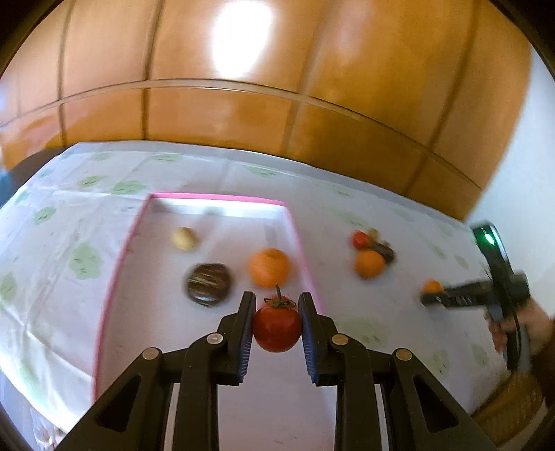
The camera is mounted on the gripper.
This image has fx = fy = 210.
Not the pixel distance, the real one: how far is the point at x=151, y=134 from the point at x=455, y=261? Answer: ~0.831 m
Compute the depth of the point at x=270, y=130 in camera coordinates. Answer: 0.452 m.
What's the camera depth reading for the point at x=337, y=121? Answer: Close to 0.431 m.
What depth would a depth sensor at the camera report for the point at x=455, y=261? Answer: 0.380 m, roughly.
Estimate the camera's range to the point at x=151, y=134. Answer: About 0.433 m from the camera.
